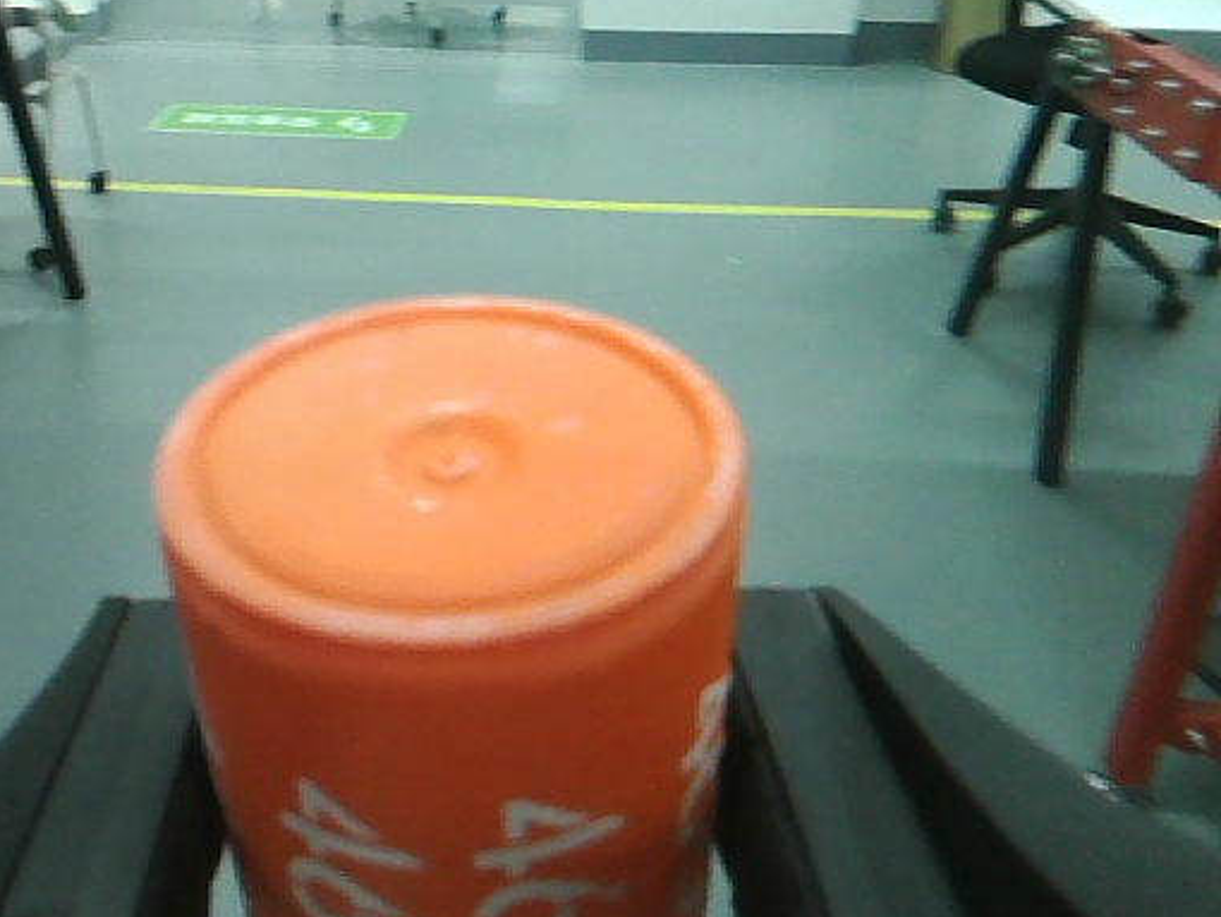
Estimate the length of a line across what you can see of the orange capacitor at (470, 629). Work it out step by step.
Actual size ≈ 3.7 cm
Edges: (183, 629), (733, 629)
Size in pixels = 733 - 183 = 550 px
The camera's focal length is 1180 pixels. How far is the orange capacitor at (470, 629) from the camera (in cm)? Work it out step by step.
Depth = focal length × actual size / size in pixels = 1180 × 3.7 / 550 = 7.9 cm
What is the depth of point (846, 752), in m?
0.084
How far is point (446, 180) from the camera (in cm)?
326.1
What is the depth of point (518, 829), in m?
0.077
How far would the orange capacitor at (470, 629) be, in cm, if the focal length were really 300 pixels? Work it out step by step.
Depth = focal length × actual size / size in pixels = 300 × 3.7 / 550 = 2.0 cm
